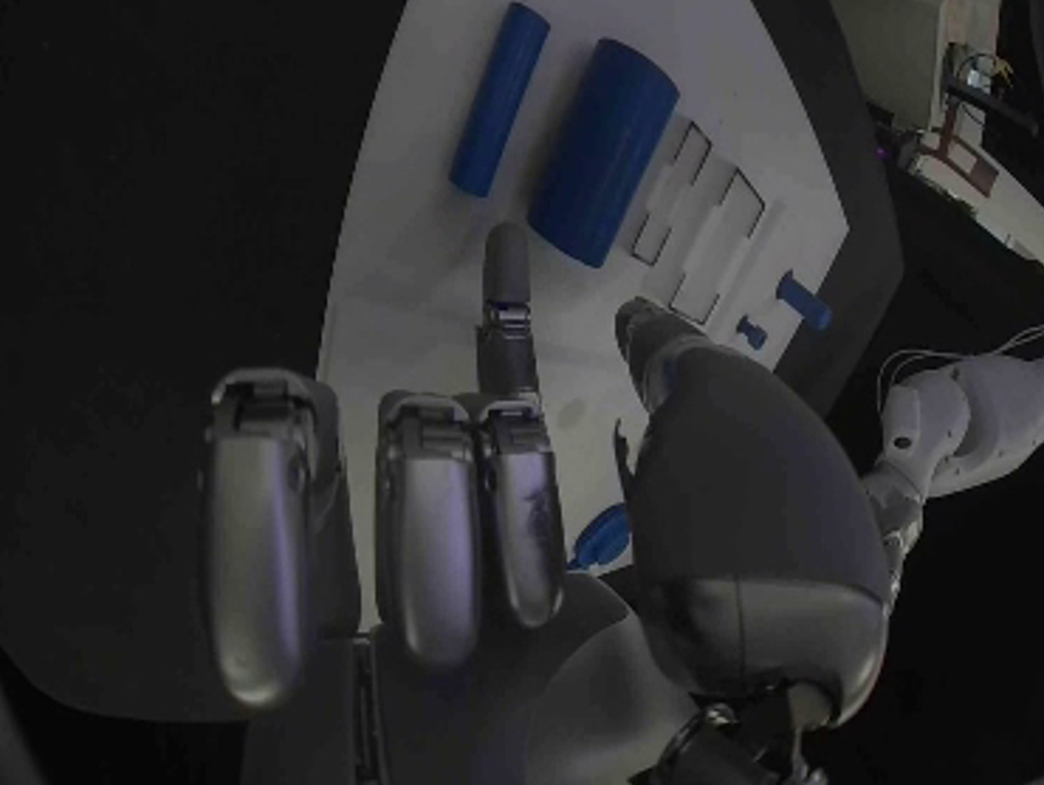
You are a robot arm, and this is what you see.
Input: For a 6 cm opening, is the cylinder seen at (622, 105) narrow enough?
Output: Yes
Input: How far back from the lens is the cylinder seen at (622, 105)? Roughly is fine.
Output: About 11 cm
